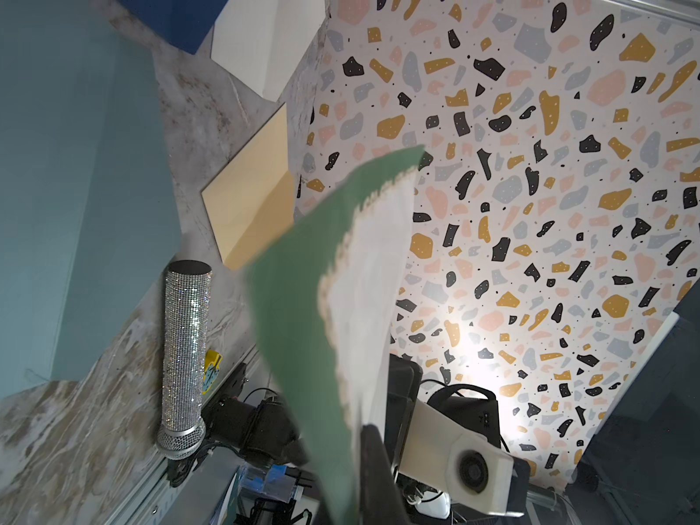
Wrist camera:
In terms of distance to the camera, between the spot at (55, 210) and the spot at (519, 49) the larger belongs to the spot at (519, 49).
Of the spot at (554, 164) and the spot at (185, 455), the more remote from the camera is the spot at (554, 164).
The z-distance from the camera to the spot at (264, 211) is 47.3 cm.
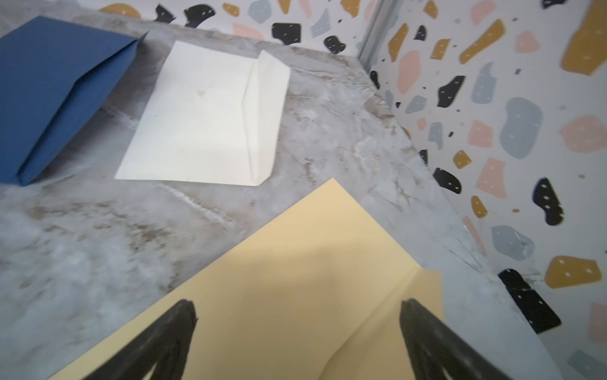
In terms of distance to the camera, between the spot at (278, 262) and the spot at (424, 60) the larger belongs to the spot at (424, 60).
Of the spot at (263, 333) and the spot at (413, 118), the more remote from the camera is the spot at (413, 118).
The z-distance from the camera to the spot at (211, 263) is 14.6 cm.
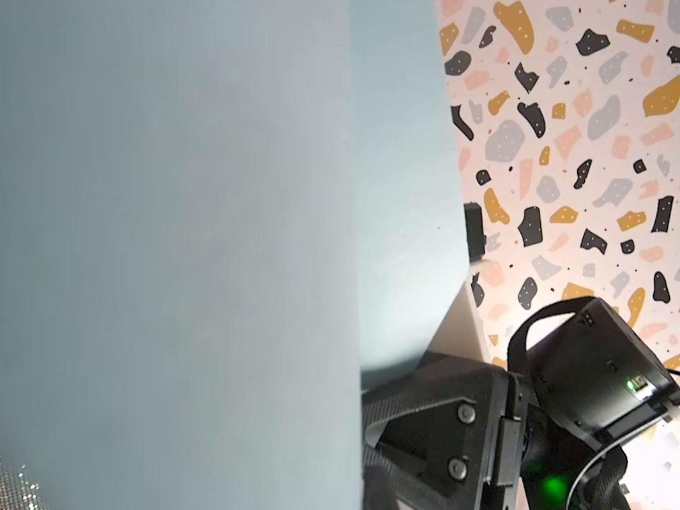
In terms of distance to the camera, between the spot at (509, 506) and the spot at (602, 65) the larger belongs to the spot at (602, 65).
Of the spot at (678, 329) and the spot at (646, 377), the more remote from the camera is the spot at (678, 329).
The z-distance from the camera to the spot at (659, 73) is 56.8 cm.
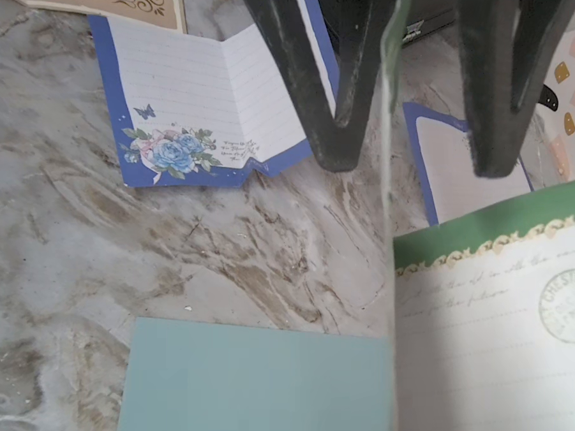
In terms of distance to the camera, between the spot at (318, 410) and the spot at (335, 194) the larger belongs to the spot at (335, 194).
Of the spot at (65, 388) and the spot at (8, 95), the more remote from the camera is the spot at (8, 95).
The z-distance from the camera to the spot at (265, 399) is 26.9 cm.
